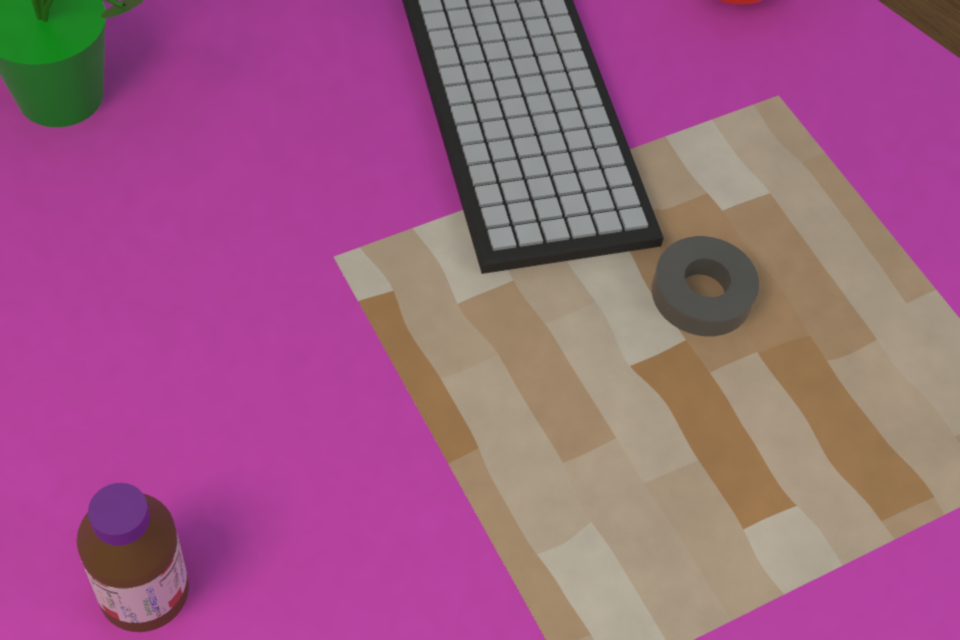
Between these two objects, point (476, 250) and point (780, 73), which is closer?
point (476, 250)

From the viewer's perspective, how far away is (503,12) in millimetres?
1076

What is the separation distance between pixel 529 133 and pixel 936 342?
0.319m

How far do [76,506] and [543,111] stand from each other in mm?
432

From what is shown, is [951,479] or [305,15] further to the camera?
[305,15]

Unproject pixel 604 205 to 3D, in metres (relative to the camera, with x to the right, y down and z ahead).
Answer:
(0.087, -0.080, 0.979)

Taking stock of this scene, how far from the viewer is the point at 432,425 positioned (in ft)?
2.925

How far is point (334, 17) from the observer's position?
3.556 feet

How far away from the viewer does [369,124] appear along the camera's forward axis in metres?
1.027

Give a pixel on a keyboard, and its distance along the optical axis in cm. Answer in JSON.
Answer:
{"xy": [530, 132], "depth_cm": 101.1}

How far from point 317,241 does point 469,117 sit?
148 mm

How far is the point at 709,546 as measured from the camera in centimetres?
85.9

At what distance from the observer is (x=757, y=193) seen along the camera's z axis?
1.018 meters

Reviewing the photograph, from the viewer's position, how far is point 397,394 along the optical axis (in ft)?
2.961

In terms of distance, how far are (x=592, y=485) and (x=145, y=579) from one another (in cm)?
28.3

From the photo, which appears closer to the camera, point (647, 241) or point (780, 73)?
point (647, 241)

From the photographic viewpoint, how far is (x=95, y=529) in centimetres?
72.3

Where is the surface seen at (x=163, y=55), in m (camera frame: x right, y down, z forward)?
(-0.237, -0.198, 1.049)
